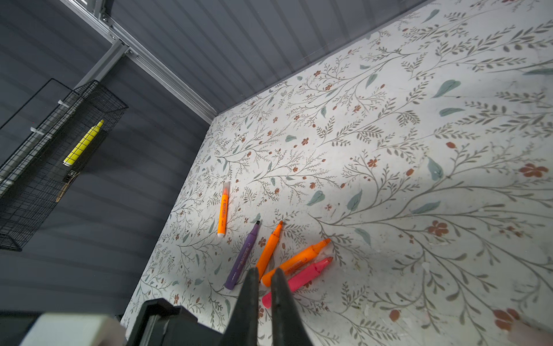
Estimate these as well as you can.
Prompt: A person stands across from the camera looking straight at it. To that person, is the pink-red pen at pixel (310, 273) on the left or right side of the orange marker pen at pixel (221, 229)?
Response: Left

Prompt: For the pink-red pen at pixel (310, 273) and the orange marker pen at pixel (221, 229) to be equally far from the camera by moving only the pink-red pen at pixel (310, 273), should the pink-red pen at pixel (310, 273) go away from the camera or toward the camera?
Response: Away from the camera

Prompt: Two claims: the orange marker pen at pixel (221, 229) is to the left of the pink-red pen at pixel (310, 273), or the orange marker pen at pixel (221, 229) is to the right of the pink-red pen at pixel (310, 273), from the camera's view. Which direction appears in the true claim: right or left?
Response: Left

